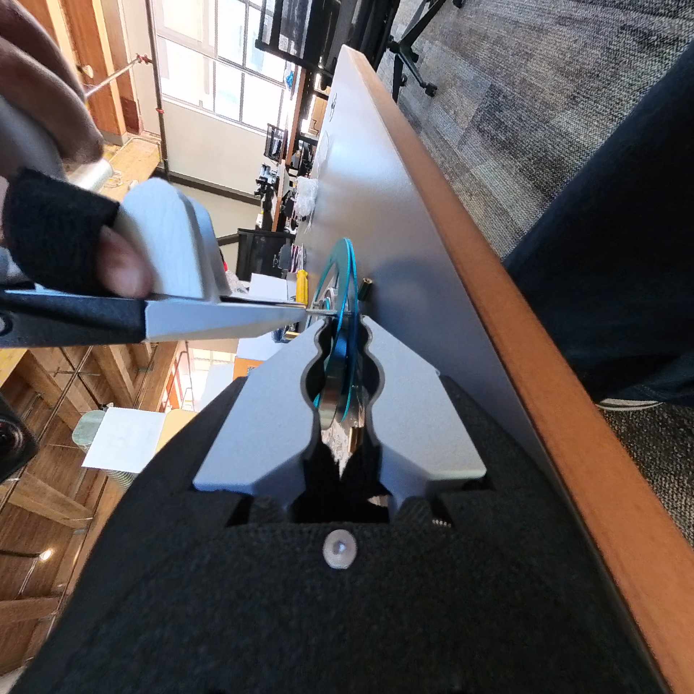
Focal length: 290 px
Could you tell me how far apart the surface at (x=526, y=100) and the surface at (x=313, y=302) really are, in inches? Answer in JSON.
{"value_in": 53.8}
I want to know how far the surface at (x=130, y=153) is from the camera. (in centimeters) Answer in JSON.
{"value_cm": 468.0}
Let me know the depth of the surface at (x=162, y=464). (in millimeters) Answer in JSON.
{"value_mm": 67}
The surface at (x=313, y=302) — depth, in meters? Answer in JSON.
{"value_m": 0.231}
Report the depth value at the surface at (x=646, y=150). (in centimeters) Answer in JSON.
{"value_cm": 19.5}
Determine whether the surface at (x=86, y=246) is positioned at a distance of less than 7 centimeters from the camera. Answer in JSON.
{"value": false}
